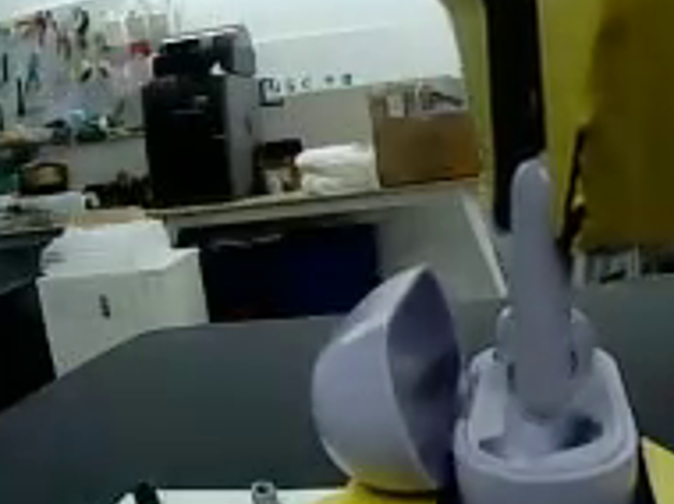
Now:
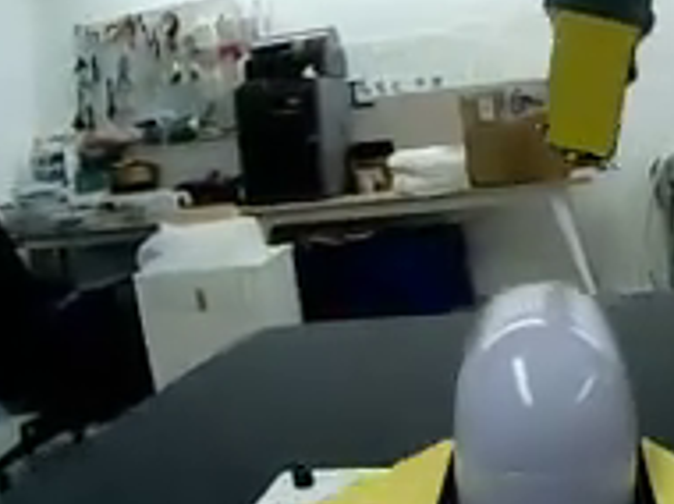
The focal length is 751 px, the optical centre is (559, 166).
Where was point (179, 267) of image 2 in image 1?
[83, 272]
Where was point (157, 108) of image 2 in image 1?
[66, 107]
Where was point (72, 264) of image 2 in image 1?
out of view
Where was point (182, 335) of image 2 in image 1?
[88, 341]
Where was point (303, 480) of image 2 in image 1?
[153, 499]
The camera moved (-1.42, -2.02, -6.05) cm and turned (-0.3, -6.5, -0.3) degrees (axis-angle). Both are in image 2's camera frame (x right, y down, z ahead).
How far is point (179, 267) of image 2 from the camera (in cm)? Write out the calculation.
Match in image 1: (83, 272)
Lens distortion: too large to triangulate
Depth by eye ≈ 204.4 cm
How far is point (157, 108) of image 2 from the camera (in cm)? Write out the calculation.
Match in image 1: (66, 107)
Lens distortion: too large to triangulate
Depth by eye ≈ 321.1 cm
